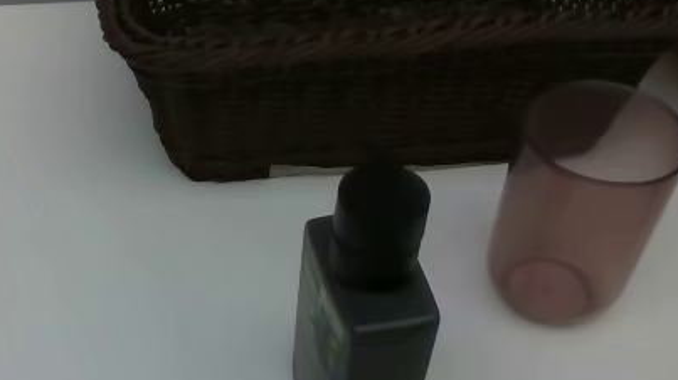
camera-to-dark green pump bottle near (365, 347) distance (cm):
36
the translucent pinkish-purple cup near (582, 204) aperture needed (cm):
6
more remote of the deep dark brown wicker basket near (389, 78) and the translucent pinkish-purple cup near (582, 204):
deep dark brown wicker basket
